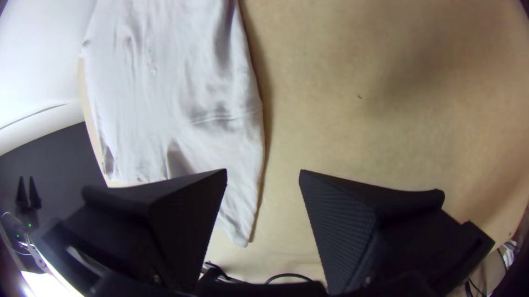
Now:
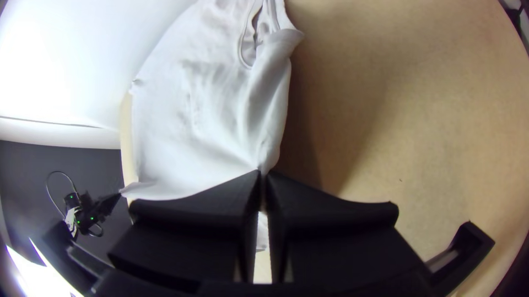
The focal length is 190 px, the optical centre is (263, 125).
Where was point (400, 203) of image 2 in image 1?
[362, 129]
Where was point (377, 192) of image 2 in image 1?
[329, 113]
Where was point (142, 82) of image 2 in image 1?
[88, 42]
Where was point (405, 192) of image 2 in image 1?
[369, 115]
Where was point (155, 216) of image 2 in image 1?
on the gripper
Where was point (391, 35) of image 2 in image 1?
out of view
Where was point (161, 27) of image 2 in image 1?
out of view
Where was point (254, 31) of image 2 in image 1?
out of view
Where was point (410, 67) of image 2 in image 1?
out of view
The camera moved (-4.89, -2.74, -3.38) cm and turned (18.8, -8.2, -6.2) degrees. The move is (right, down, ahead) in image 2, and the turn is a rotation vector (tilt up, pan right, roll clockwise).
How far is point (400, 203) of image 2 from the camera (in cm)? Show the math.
Same point in image 1: (362, 129)
Lens distortion: too large to triangulate
Estimated depth ≈ 14.3 cm
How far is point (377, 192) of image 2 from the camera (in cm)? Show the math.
Same point in image 1: (329, 113)
Lens distortion: too large to triangulate
Estimated depth ≈ 15.9 cm
